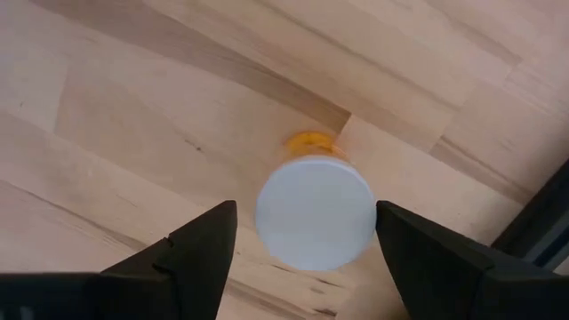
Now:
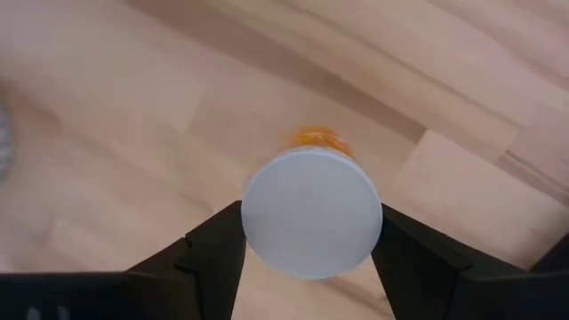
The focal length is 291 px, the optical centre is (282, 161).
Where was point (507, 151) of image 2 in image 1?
[441, 137]
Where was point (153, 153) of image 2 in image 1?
[14, 160]
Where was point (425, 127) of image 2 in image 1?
[349, 112]
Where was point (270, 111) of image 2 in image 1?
[157, 99]
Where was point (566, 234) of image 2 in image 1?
[506, 226]
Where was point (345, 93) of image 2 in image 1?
[248, 73]
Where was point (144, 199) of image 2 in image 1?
[13, 219]
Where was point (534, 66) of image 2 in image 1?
[468, 33]
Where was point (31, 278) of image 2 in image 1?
on the gripper
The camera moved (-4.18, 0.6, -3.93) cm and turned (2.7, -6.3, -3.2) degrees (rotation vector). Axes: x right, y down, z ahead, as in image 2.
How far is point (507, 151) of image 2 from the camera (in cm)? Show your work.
In image 1: (441, 137)
Lens distortion: small
Corrected for the turn = (441, 137) rotated by (-2.7, 6.3, 3.2) degrees = (486, 160)
Disparity in x = 486 − 507 = -21 px
Pixels from centre = 486 − 282 = 204 px
Depth = (focal length × move right − pixels from centre × move ahead) / disparity = (291 × (-4.18) − 204 × (-3.93)) / (-21) = (-1216.38 − (-801.72)) / (-21) = -414.66 / (-21) = 19.7 cm
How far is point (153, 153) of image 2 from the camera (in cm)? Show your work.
In image 1: (14, 160)
Lens distortion: small
Corrected for the turn = (14, 160) rotated by (-2.7, 6.3, 3.2) degrees = (68, 160)
Disparity in x = 68 − 153 = -85 px
Pixels from centre = 68 − 282 = -214 px
Depth = (focal length × move right − pixels from centre × move ahead) / disparity = (291 × (-4.18) − (-214) × (-3.93)) / (-85) = (-1216.38 − 841.02) / (-85) = -2057.4 / (-85) = 24.2 cm
